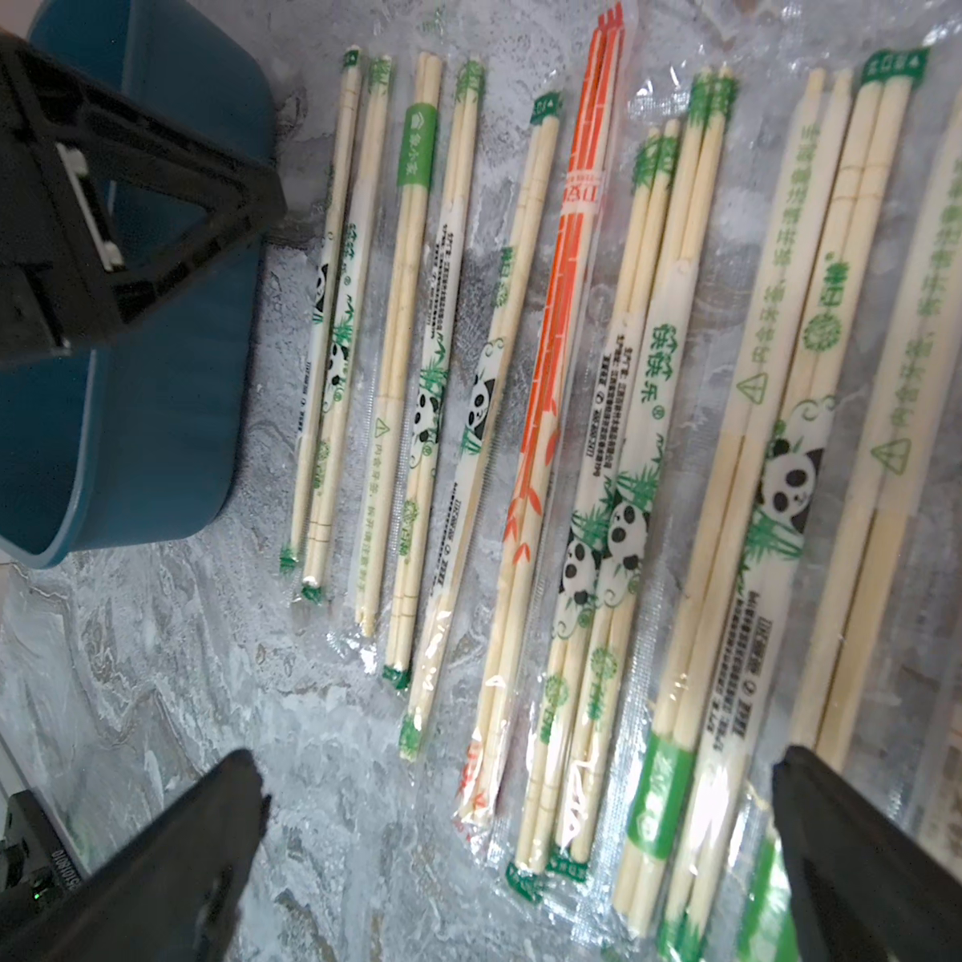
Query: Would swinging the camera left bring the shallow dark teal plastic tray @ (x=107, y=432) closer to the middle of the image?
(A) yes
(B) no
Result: (A)
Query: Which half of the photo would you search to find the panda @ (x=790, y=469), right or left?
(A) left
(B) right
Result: (B)
